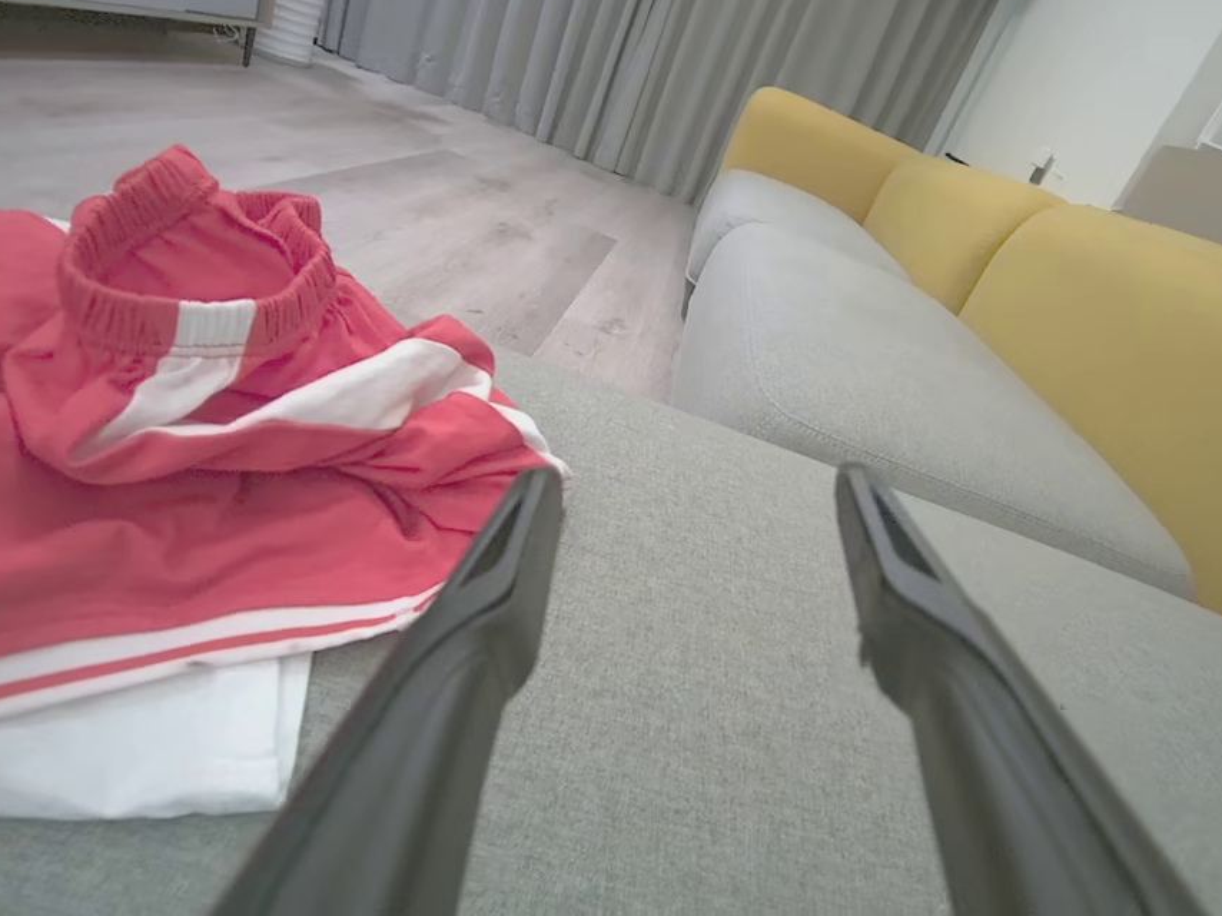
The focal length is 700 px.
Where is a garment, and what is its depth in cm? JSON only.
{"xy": [65, 458], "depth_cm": 16.8}
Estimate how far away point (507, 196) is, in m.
2.29
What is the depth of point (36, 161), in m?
1.23
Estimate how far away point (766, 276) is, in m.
1.11
